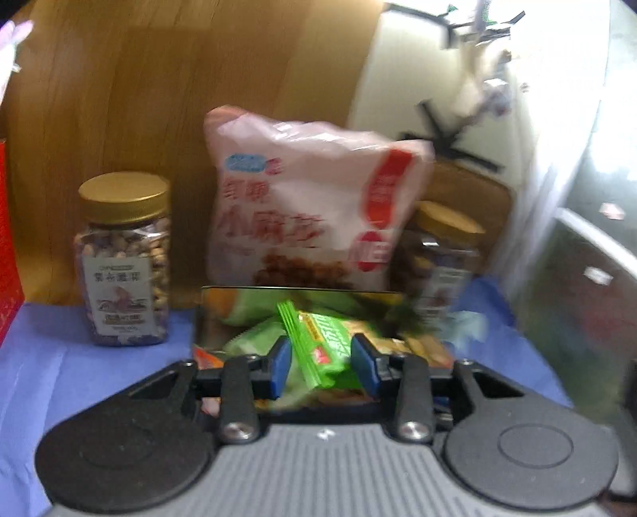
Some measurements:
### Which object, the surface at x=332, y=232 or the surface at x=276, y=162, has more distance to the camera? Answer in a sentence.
In terms of distance to the camera, between the surface at x=332, y=232 and the surface at x=276, y=162 the larger belongs to the surface at x=332, y=232.

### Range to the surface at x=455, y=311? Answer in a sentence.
Looking through the camera, the surface at x=455, y=311 is about 44.3 cm away.

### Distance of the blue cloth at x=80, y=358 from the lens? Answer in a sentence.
The camera sees the blue cloth at x=80, y=358 at a depth of 20.2 cm.

